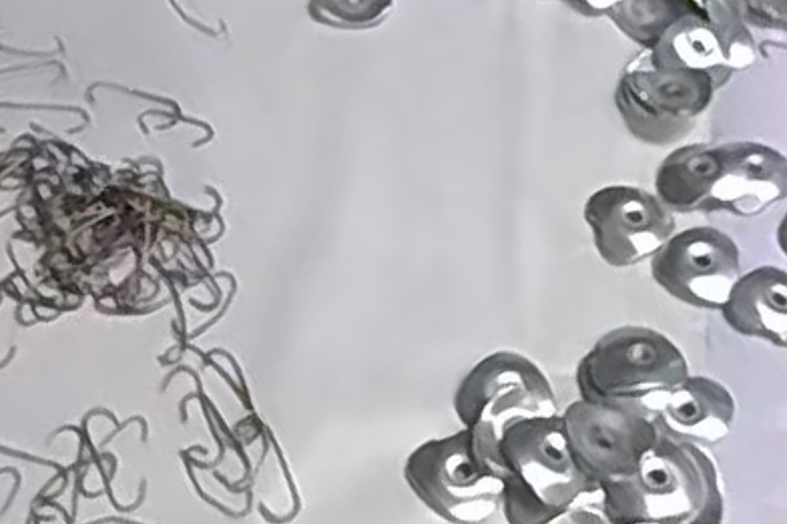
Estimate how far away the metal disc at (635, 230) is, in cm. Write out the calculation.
Opposite edges: (587, 224), (674, 224)
Real span ≈ 3.7 cm
Apparent span = 674 - 587 = 87 px
Focal length ≈ 1300 px
Distance from the camera = focal length × real span / apparent span = 1300 × 3.7 / 87 = 55.3 cm
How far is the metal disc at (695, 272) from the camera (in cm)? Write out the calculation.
Opposite edges: (652, 267), (739, 267)
Real span ≈ 3.6 cm
Apparent span = 739 - 652 = 87 px
Distance from the camera = focal length × real span / apparent span = 1300 × 3.6 / 87 = 53.8 cm
